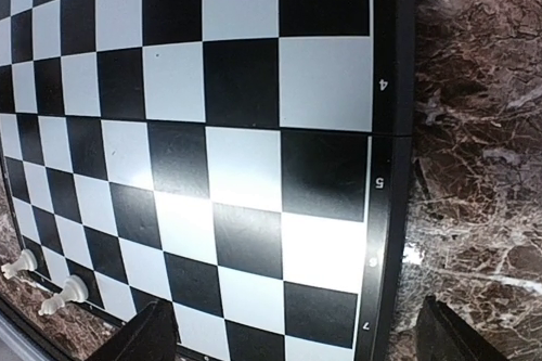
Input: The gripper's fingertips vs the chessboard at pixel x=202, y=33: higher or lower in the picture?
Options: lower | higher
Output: lower
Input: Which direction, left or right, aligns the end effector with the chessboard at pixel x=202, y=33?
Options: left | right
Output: left
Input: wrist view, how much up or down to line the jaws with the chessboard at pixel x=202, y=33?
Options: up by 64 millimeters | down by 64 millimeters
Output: up by 64 millimeters
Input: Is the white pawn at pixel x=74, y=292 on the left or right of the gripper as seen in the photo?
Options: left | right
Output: left
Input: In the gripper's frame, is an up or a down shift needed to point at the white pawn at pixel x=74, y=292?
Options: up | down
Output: down
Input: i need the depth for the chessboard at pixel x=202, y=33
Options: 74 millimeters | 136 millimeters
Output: 136 millimeters
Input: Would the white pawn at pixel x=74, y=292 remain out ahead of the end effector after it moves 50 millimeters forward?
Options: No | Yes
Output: Yes
